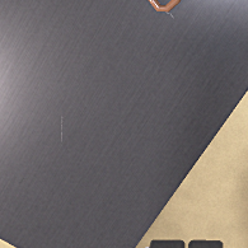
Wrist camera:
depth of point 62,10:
25 cm
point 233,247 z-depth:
28 cm
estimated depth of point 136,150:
27 cm
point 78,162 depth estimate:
28 cm
